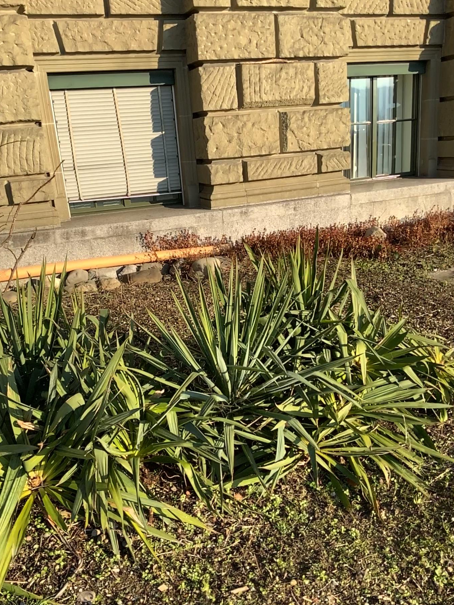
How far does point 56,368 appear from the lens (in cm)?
223

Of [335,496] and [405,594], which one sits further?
[335,496]

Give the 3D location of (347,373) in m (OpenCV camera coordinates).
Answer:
(0.56, 0.33, 2.46)

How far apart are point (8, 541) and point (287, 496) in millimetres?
1046

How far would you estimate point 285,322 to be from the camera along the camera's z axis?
259 centimetres

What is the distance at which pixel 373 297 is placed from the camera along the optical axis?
4.28 metres

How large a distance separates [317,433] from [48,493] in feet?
3.74

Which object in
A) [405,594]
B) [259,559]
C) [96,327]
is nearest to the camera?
[405,594]

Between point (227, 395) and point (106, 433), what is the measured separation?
0.56m

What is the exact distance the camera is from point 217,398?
2269mm

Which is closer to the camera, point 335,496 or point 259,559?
point 259,559

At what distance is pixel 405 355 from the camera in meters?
2.84

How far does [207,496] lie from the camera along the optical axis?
2154 millimetres

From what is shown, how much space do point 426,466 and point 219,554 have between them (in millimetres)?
973

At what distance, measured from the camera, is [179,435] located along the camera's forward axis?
2199mm

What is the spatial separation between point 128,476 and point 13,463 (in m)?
0.44

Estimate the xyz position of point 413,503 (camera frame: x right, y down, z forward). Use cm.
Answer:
(74, 80, 211)

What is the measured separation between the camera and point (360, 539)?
1.96 meters

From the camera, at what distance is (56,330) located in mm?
2287

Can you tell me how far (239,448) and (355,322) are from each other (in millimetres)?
825

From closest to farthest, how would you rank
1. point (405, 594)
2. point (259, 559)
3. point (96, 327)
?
1. point (405, 594)
2. point (259, 559)
3. point (96, 327)

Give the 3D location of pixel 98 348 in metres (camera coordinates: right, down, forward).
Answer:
(-0.50, 0.18, 2.09)

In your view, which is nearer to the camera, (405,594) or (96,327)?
(405,594)
